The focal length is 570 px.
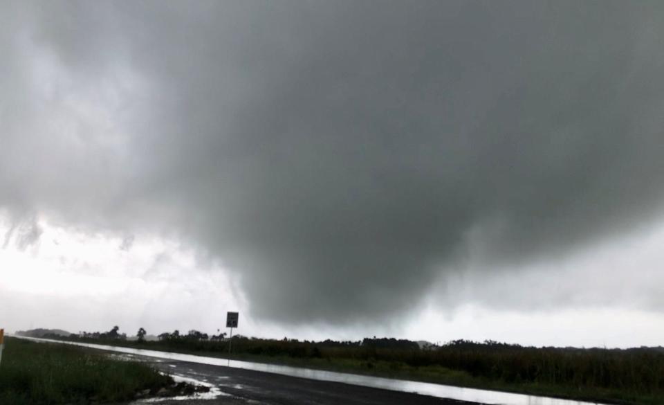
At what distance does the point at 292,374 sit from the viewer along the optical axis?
30.8m

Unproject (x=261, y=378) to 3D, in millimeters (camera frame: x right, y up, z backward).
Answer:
(-3276, -8198, -26375)

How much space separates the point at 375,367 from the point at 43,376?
3073 cm

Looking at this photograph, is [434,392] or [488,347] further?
[488,347]

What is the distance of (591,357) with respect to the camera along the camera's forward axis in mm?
34656

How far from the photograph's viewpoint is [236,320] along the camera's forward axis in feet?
167

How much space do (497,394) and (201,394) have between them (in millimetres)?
13392

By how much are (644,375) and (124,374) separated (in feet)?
88.3

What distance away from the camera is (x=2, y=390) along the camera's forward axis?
16.1 meters

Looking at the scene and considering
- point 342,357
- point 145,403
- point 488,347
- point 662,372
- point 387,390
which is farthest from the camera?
point 488,347

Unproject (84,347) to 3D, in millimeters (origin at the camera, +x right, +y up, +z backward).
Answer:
(-24842, -14523, -56781)

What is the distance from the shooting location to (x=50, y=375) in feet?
56.5

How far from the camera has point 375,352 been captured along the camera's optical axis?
5878 centimetres

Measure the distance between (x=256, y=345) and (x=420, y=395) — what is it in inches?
2115

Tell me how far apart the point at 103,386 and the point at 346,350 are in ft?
167

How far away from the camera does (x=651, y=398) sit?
24406 millimetres

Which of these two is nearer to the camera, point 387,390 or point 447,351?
point 387,390

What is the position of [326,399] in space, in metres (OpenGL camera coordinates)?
(-0.16, -6.10, -17.50)

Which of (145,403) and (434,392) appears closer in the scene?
(145,403)

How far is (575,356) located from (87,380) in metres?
29.4

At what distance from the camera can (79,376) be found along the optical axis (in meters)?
18.1

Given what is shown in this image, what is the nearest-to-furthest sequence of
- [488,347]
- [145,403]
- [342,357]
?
[145,403] < [342,357] < [488,347]

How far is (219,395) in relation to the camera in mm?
17859
